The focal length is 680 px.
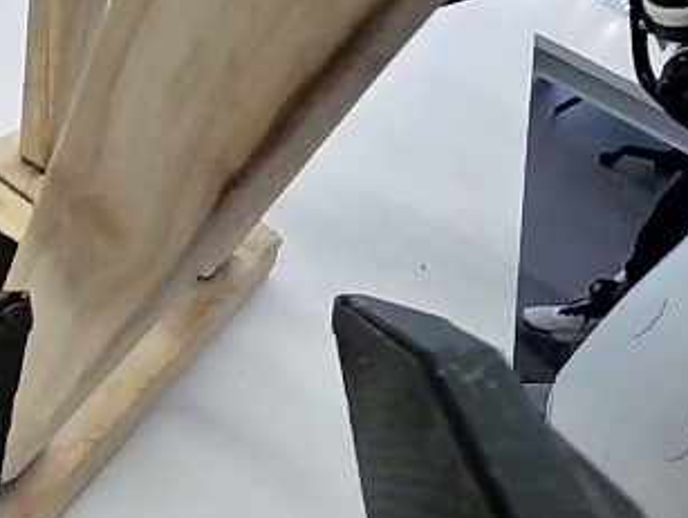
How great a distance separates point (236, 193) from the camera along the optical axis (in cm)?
8.8

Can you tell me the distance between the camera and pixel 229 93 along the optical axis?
8.1cm

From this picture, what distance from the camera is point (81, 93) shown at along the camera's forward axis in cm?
8.9

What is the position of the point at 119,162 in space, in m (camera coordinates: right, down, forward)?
(-0.032, -0.014, 0.092)

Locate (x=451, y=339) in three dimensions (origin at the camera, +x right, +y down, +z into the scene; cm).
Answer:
(1.1, 0.9, 7.9)

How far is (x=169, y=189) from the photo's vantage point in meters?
0.091

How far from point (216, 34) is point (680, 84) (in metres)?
0.432

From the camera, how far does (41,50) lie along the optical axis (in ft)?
0.846

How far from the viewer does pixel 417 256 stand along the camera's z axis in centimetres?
43.0

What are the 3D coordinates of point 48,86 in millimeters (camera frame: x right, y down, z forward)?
(-122, -73, 267)

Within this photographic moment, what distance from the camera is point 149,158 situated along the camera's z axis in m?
0.090

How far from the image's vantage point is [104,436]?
0.219 meters

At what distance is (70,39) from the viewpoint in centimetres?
25.7
